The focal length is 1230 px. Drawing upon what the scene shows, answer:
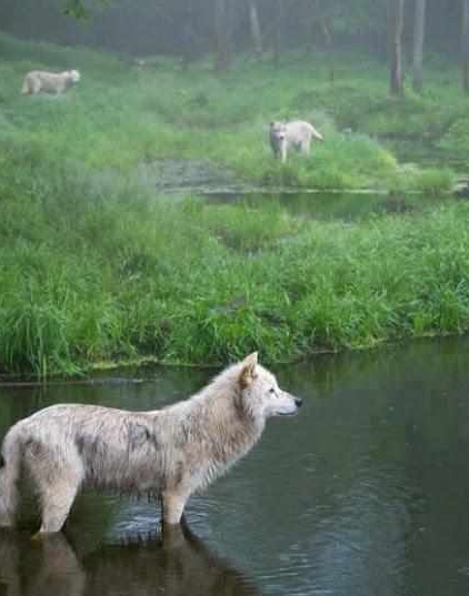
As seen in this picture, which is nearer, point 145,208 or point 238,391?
point 238,391

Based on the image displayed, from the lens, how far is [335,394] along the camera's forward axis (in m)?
12.1

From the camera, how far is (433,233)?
17.4 metres

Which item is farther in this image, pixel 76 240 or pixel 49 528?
pixel 76 240

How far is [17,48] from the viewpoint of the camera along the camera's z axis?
42.3 m

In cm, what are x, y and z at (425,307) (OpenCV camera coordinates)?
(229, 12, 1488)

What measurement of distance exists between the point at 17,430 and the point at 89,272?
730 cm

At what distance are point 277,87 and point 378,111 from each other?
15.3 feet

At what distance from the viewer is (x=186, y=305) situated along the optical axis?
45.5 feet

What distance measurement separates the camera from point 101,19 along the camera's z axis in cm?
4796

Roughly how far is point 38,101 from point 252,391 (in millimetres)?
25054

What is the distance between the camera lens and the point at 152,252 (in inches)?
635

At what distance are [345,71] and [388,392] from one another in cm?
3439

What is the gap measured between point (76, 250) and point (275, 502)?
8.01m

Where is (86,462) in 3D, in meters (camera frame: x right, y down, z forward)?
(-0.97, 1.07, 8.07)

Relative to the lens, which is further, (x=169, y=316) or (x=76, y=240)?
(x=76, y=240)

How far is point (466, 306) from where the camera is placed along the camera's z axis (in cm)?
1498

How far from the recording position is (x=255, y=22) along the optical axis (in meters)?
49.1

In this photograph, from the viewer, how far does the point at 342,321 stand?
1383 cm

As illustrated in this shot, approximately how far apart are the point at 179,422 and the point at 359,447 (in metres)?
2.44

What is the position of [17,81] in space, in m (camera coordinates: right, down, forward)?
(-6.34, -6.33, 35.84)

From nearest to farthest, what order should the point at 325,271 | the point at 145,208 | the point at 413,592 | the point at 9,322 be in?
1. the point at 413,592
2. the point at 9,322
3. the point at 325,271
4. the point at 145,208

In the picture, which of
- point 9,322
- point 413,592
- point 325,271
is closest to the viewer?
point 413,592
